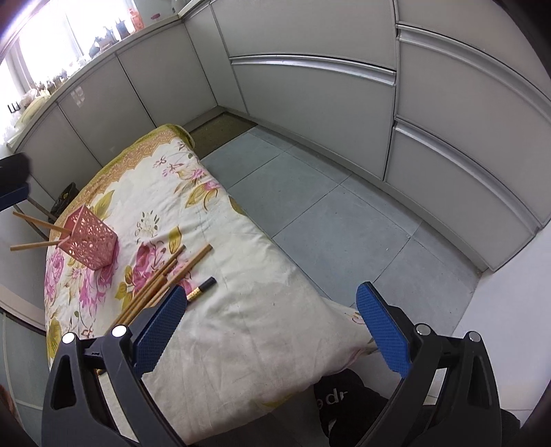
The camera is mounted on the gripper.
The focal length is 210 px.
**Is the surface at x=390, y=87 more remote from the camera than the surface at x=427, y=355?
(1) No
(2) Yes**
2

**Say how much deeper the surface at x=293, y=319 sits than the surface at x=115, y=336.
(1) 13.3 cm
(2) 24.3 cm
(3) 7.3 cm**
1

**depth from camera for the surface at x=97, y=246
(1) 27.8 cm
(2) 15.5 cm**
1

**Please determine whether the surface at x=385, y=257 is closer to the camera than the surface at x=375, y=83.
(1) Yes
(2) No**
2

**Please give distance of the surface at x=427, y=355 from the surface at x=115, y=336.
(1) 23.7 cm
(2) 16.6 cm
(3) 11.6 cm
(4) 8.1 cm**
3

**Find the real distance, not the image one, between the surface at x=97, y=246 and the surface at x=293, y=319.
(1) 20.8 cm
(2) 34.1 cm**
2

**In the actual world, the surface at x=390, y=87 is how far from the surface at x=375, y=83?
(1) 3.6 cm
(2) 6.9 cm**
1

